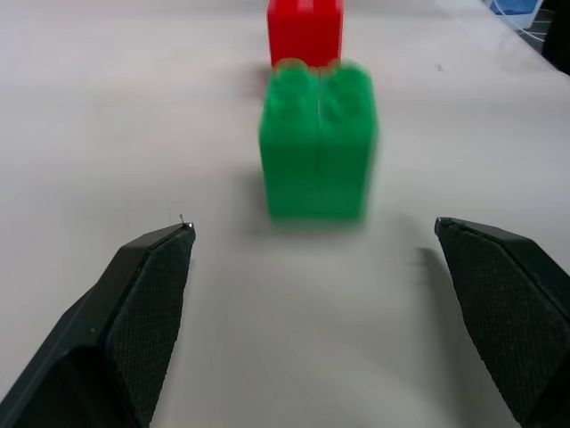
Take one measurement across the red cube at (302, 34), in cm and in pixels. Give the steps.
Actual size ≈ 3.0 cm
Edge pixels: (268, 34), (341, 34)
Apparent size = 341 − 268 = 73 px
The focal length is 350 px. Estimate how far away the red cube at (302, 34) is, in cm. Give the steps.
Distance = focal length × actual size ÷ apparent size = 350 × 3.0 ÷ 73 = 14.4 cm
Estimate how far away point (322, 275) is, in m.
0.098
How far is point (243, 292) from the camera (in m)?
0.095
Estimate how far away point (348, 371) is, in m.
0.081
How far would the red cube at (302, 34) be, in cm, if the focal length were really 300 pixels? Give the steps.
Distance = focal length × actual size ÷ apparent size = 300 × 3.0 ÷ 73 = 12.3 cm
